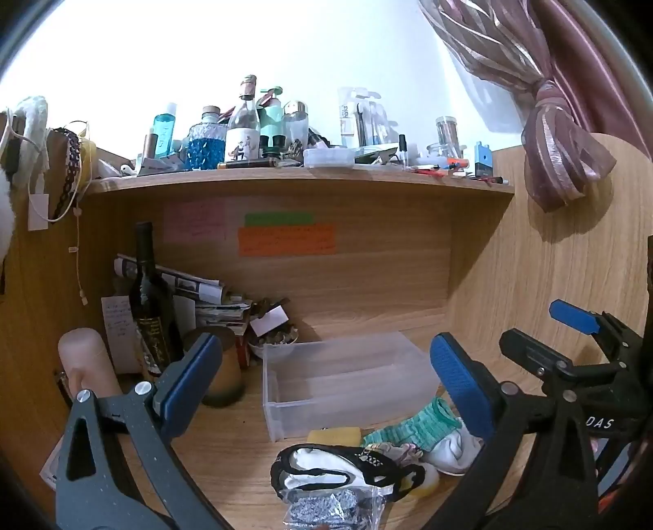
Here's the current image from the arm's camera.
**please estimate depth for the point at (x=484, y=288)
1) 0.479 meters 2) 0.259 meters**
1) 0.479 meters

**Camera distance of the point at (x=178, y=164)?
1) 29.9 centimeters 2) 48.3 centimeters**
1) 29.9 centimeters

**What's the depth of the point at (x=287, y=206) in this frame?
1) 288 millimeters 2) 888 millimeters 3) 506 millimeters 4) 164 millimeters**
3) 506 millimeters

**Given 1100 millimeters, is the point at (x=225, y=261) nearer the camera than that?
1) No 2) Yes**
2) Yes

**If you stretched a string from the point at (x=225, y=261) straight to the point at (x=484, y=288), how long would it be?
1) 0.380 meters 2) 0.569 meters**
2) 0.569 meters

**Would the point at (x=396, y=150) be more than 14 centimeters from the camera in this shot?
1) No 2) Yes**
2) Yes

